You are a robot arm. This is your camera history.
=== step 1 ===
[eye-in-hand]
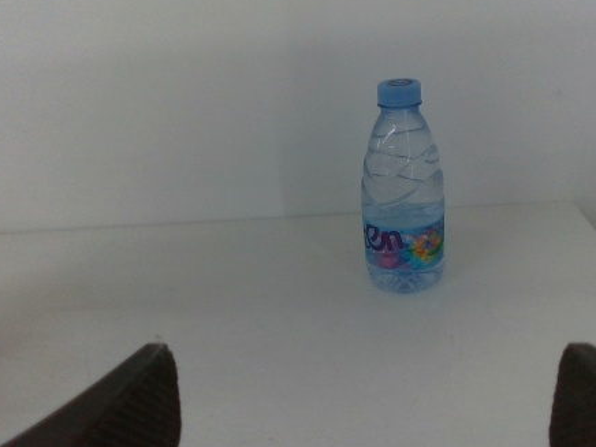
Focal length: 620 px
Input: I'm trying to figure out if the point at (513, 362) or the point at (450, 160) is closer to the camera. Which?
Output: Measured from the camera, the closer of the point at (513, 362) and the point at (450, 160) is the point at (513, 362).
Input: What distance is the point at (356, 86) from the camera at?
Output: The point at (356, 86) sits 23.4 inches from the camera.
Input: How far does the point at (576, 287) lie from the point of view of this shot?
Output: In camera coordinates, the point at (576, 287) has a depth of 19.3 inches.
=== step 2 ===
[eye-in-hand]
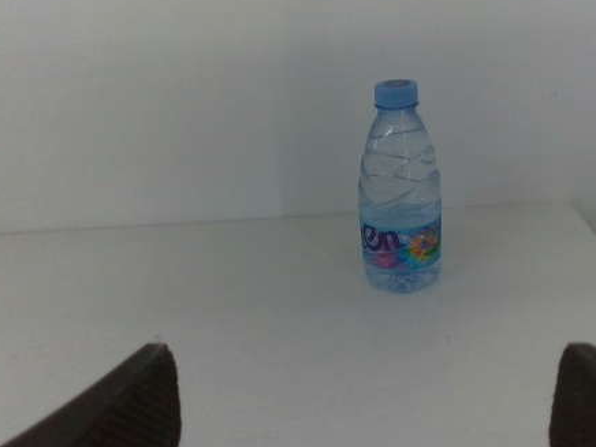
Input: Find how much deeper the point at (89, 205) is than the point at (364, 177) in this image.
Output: The depth of the point at (89, 205) exceeds that of the point at (364, 177) by 7.9 inches.
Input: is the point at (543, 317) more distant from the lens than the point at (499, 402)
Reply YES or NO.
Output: YES.
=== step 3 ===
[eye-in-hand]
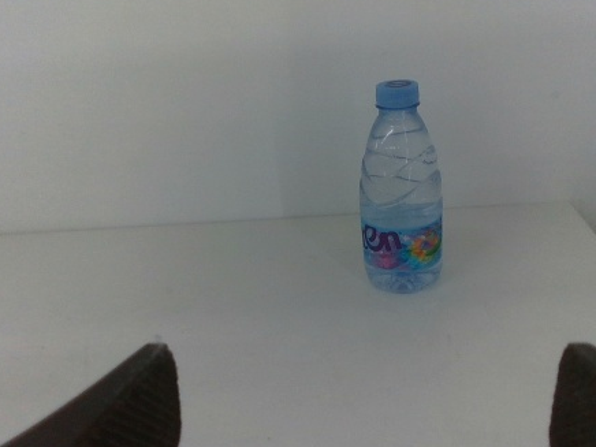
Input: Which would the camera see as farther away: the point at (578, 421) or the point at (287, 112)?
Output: Of the point at (578, 421) and the point at (287, 112), the camera is farther from the point at (287, 112).
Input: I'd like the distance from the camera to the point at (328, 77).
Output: The range from the camera to the point at (328, 77) is 23.5 inches.
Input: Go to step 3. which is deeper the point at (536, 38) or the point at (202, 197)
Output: Between the point at (536, 38) and the point at (202, 197), the more distant from the lens is the point at (202, 197).
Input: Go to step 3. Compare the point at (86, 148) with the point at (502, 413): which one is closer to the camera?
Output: Measured from the camera, the closer of the point at (86, 148) and the point at (502, 413) is the point at (502, 413).
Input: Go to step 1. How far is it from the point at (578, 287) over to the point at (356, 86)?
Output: Measured in 3D, the distance from the point at (578, 287) to the point at (356, 86) is 10.7 inches.
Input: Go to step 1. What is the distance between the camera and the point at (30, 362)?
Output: The camera sees the point at (30, 362) at a depth of 18.5 inches.
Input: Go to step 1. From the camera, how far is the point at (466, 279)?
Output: The estimated depth of the point at (466, 279) from the camera is 20.4 inches.
